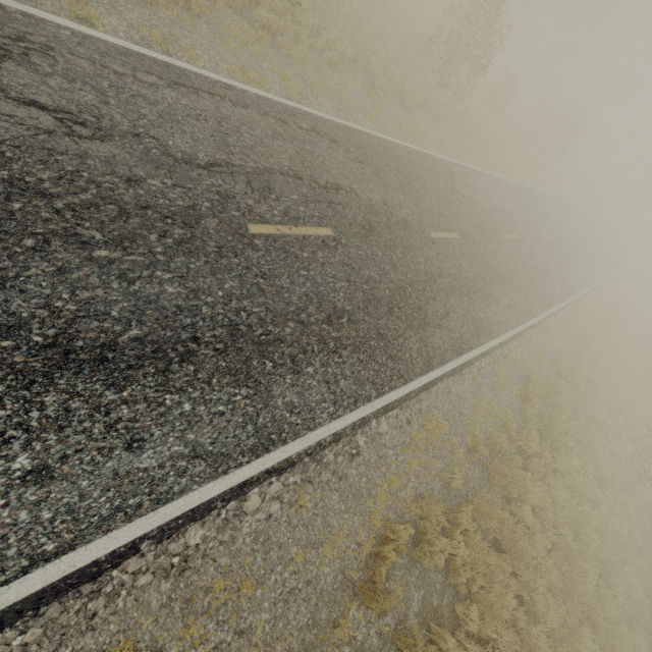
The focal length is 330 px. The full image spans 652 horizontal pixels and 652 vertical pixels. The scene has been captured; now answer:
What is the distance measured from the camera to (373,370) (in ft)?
20.8

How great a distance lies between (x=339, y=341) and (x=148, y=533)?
385 centimetres

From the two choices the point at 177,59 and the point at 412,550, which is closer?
the point at 412,550

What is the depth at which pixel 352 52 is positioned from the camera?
1106 centimetres

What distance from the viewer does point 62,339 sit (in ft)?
11.6

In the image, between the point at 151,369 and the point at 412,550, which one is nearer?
the point at 151,369

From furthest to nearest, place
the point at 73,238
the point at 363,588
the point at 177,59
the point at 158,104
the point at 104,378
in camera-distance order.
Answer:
the point at 177,59
the point at 158,104
the point at 363,588
the point at 73,238
the point at 104,378

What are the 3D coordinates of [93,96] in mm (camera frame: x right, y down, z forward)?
(-3422, -3378, 4793)

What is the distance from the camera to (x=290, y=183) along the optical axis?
669 centimetres

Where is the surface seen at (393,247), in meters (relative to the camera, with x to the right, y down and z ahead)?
(1.70, -1.98, 8.18)

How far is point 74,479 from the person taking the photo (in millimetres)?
3270

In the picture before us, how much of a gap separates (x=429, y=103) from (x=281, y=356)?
1462cm

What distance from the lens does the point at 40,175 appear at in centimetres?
397

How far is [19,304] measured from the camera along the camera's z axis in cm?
343

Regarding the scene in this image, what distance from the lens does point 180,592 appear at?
3.62 meters

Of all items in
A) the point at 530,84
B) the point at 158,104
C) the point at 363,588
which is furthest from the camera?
the point at 530,84

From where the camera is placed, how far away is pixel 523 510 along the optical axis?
7.89m

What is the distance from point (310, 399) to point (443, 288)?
5607mm

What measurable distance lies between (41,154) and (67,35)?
2495 millimetres

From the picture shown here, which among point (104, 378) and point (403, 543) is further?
point (403, 543)

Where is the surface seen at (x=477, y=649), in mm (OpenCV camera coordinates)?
(2598, 5554, 5598)

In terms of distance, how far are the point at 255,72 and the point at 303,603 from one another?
993 centimetres
